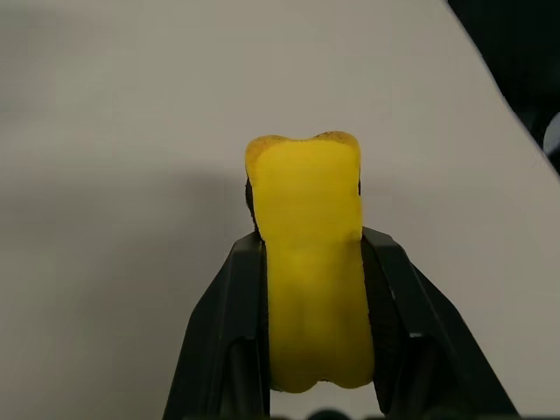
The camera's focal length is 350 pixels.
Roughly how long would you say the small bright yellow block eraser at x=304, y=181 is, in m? 0.058
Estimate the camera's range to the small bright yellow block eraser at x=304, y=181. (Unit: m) 0.089
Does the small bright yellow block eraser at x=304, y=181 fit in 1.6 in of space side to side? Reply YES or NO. YES
